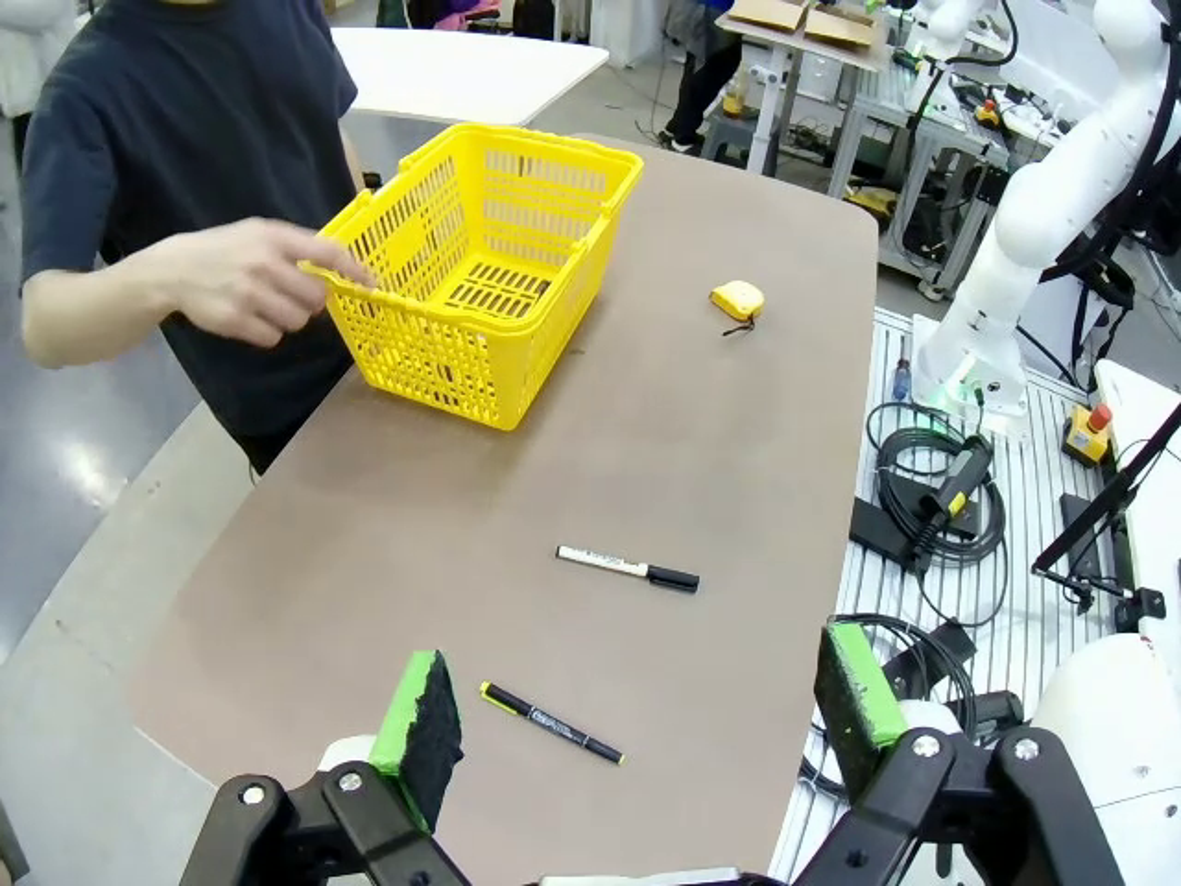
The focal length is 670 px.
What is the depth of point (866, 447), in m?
0.929
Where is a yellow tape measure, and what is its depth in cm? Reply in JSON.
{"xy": [739, 298], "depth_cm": 85.3}
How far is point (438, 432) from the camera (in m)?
0.709
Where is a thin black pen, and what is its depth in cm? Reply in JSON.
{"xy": [548, 720], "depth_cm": 52.1}
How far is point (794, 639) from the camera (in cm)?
58.6
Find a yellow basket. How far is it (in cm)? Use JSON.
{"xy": [482, 266], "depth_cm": 88.2}
